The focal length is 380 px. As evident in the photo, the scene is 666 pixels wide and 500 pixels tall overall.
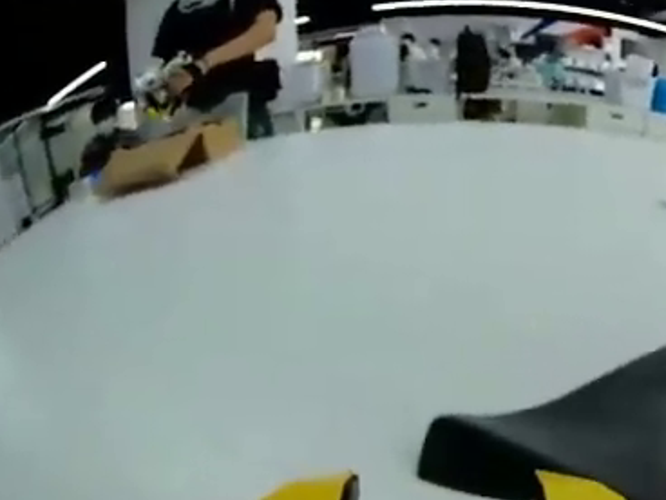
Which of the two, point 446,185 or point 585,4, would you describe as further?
point 585,4

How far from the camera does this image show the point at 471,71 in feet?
6.343

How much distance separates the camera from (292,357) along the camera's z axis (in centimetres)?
21.6

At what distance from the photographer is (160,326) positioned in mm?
279

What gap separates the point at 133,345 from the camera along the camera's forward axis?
0.265 m

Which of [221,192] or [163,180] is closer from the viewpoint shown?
[221,192]

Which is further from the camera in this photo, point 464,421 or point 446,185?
point 446,185

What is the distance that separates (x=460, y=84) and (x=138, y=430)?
2.241 meters

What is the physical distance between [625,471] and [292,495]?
121 millimetres

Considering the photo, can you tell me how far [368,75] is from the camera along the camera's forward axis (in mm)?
2151

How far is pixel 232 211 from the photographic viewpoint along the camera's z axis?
1.641ft

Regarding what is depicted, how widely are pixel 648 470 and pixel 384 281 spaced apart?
8.10 inches

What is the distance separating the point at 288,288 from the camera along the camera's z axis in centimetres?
28.9

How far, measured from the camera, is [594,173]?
457 millimetres

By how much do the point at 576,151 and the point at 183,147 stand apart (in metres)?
0.792

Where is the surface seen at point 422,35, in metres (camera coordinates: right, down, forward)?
(1.144, -3.433, 5.318)

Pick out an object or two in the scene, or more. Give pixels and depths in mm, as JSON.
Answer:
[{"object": "very wide white worktop", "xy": [388, 287], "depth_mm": 263}, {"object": "cardboard box", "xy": [161, 162], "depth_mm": 785}, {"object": "limp grey sleeve", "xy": [659, 424], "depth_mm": 104}]

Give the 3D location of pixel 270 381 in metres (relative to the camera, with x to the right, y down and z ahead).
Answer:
(-0.036, 0.069, 0.200)
